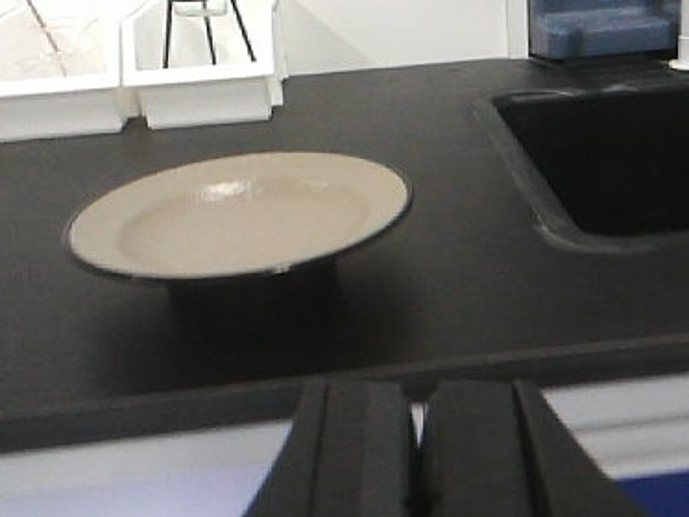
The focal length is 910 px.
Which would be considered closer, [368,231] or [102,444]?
[102,444]

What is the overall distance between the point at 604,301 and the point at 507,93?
1.636ft

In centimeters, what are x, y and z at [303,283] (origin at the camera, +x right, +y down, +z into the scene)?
(-2.6, 1.6, 59.7)

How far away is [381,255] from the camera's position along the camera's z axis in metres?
0.636

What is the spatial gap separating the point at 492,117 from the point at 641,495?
0.457 metres

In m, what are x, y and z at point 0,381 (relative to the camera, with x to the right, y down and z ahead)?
(-0.189, 0.067, 0.534)

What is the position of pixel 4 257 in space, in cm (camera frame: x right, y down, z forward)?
(-24.6, -0.2, 69.8)

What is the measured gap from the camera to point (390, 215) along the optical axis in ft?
1.912

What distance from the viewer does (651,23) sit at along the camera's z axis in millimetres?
1057

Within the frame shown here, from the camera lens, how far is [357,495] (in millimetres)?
97

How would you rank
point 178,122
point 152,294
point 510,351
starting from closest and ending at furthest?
point 510,351
point 152,294
point 178,122

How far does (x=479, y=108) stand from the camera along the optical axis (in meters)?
0.950

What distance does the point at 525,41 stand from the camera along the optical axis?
115.7cm

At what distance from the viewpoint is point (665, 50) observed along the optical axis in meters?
1.069

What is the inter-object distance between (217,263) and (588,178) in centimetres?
55.7

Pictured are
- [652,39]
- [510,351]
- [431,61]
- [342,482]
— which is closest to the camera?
[342,482]

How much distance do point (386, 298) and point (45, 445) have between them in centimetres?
20.8

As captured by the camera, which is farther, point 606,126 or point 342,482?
point 606,126

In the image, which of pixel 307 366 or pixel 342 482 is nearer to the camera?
pixel 342 482

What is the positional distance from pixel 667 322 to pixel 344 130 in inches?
19.03

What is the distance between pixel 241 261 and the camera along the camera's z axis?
59.1 centimetres

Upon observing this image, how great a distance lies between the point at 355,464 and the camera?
0.102 metres

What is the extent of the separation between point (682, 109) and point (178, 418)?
2.329 ft
